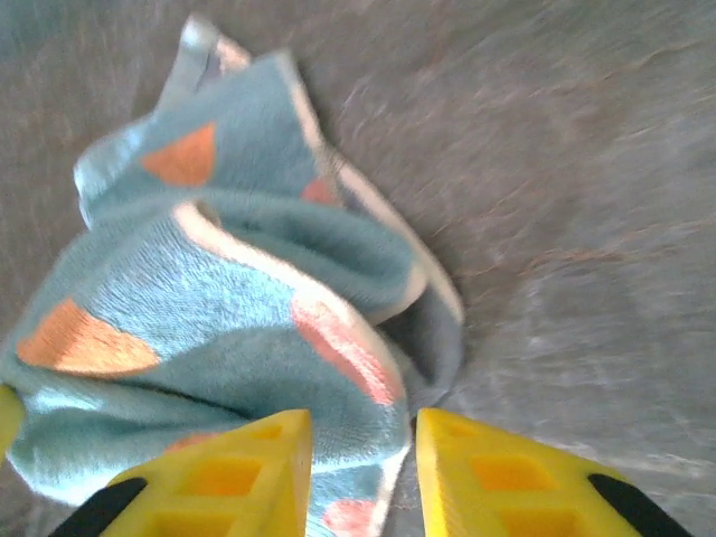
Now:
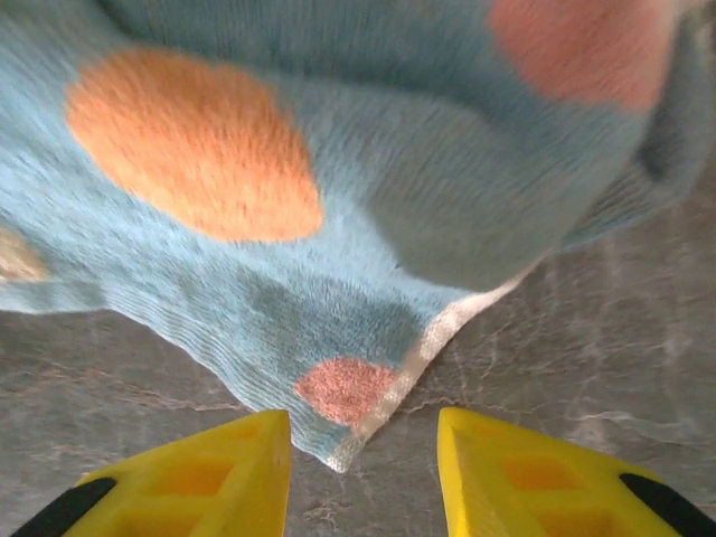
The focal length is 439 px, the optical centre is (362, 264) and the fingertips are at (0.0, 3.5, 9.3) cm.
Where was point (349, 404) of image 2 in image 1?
[354, 528]
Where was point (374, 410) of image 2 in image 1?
[367, 529]
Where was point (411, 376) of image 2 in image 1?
[385, 501]
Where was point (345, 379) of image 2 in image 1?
[346, 513]
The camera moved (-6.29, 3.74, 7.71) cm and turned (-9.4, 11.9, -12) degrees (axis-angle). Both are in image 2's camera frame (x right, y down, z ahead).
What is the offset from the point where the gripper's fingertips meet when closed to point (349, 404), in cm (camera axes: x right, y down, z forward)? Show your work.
Same point in image 1: (354, 528)
Lens distortion: small
Corrected for the turn = (354, 528) rotated by (9.4, -11.9, 12) degrees = (220, 430)
Disparity in x = 220 - 349 = -129 px
Pixels from centre = 220 - 362 = -142 px
Depth = (focal length · move right - pixels from centre · move ahead) / disparity = (439 · (-6.29) - (-142) · 7.71) / (-129) = (-2761.31 - (-1094.82)) / (-129) = -1666.49 / (-129) = 12.9 cm
Right of the camera = (x - centre x) · depth / focal length = (349 - 362) · 12.9 / 439 = -0.4 cm
Down from the camera = (y - centre y) · depth / focal length = (404 - 264) · 12.9 / 439 = 4.1 cm
Offset = (right, down, depth) - fingertips = (-0.4, 4.1, 12.9) - (0.0, 3.5, 9.3) = (-0.4, 0.6, 3.6) cm
Is that point where the fingertips would close? no
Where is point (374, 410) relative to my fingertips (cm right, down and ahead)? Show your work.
Same point in image 1: (367, 529)
Lens distortion: small
Corrected for the turn = (367, 529) rotated by (9.4, -11.9, 12) degrees = (233, 432)
Disparity in x = 233 - 374 = -141 px
Pixels from centre = 233 - 362 = -129 px
Depth = (focal length · move right - pixels from centre · move ahead) / disparity = (439 · (-6.29) - (-129) · 7.71) / (-141) = (-2761.31 - (-994.59)) / (-141) = -1766.72 / (-141) = 12.5 cm
Right of the camera = (x - centre x) · depth / focal length = (374 - 362) · 12.5 / 439 = 0.3 cm
Down from the camera = (y - centre y) · depth / focal length = (410 - 264) · 12.5 / 439 = 4.2 cm
Offset = (right, down, depth) - fingertips = (0.3, 4.2, 12.5) - (0.0, 3.5, 9.3) = (0.3, 0.7, 3.2) cm
Is that point where the fingertips would close? no
